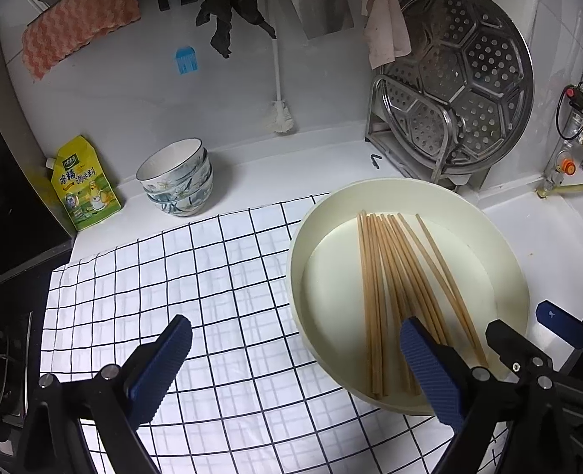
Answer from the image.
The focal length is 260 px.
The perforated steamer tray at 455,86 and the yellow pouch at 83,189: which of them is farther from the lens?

The yellow pouch

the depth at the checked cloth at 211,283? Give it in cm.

33.8 cm

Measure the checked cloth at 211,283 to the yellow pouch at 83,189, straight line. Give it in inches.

13.7 in

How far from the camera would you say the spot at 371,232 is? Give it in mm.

342 mm

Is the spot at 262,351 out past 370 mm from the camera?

No

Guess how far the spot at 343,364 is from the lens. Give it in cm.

24.1 cm

